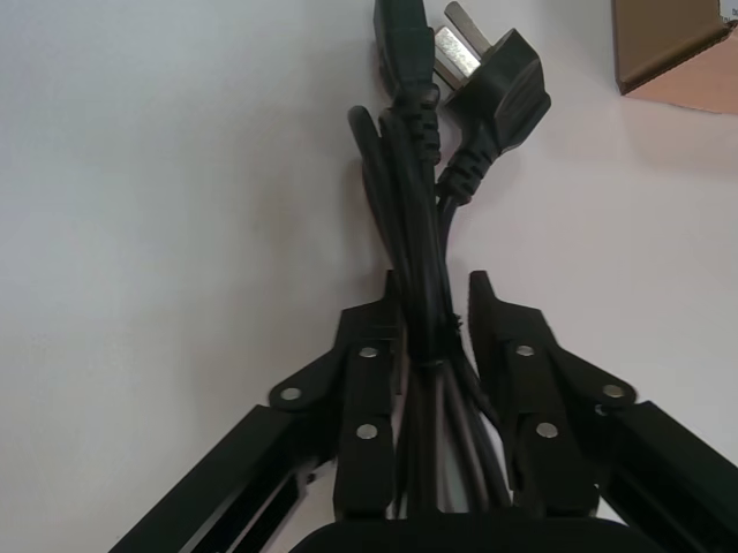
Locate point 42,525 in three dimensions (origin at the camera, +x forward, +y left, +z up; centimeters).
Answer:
(12.8, 7.9, -6.1)

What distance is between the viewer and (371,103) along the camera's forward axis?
16.5 cm

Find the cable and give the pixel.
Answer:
(409, 173)

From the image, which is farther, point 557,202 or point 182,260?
point 557,202

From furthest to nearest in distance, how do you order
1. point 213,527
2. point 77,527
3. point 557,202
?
point 557,202
point 77,527
point 213,527

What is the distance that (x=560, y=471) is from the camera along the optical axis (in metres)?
0.074

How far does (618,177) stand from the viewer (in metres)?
0.197

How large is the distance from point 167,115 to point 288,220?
4.4 cm

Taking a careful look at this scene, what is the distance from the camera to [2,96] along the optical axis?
0.136 m

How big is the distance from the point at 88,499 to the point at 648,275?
0.665 ft

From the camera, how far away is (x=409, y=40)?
0.135m

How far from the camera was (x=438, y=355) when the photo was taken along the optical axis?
123 mm

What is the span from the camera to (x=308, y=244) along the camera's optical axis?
15.5 centimetres

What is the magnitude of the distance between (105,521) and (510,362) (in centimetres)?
11.0

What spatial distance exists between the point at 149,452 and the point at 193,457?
0.036ft

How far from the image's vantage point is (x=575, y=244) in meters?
0.187

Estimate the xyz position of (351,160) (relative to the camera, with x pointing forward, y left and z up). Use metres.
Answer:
(0.161, 0.005, 0.037)

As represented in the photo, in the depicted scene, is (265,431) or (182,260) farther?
(182,260)
